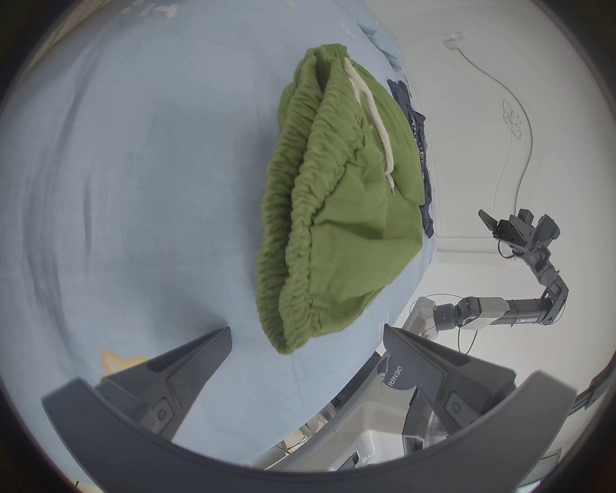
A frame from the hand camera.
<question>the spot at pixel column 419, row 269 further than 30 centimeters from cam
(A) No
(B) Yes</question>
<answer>B</answer>
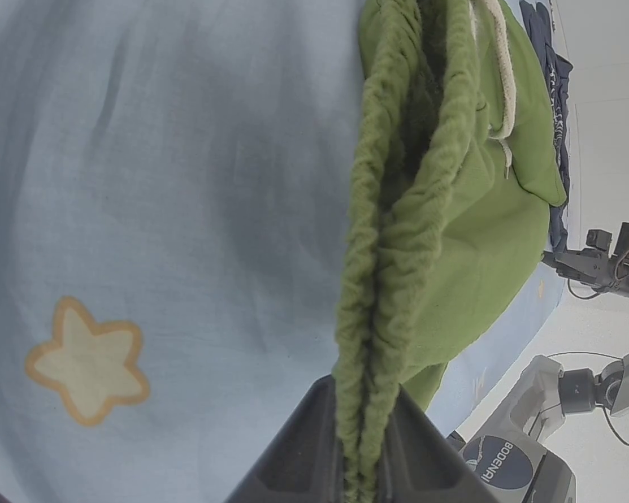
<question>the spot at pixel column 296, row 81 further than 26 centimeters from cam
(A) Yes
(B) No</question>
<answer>B</answer>
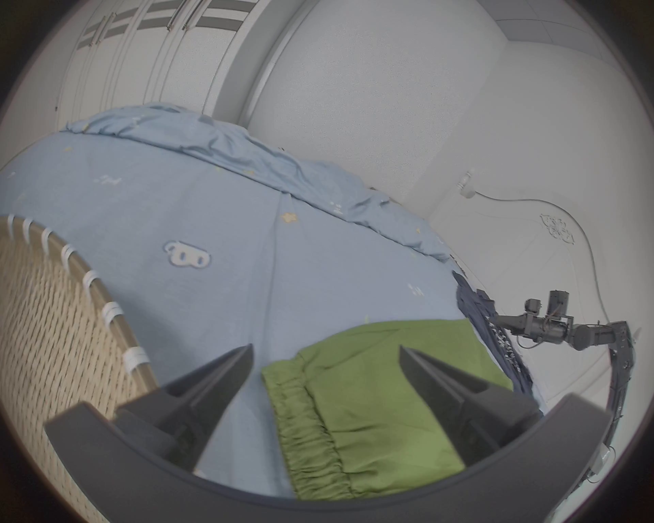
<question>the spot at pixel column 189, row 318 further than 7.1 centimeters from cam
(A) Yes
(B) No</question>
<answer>A</answer>
